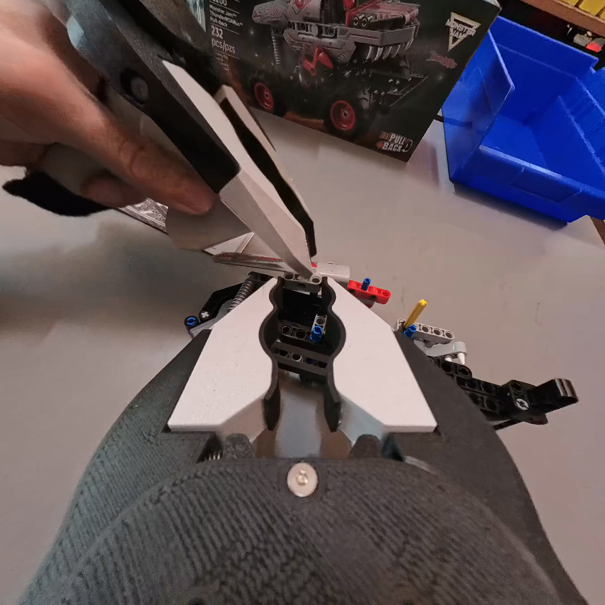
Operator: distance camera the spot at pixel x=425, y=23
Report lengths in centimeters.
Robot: Approximately 23.0 cm
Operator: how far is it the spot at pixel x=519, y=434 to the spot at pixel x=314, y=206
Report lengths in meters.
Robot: Approximately 0.263 m
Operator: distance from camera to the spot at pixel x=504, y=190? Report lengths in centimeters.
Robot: Approximately 32.6 cm
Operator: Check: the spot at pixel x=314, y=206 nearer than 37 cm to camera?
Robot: Yes
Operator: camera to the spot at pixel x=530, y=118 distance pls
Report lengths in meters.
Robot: Approximately 0.469 m
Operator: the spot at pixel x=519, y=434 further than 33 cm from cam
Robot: No
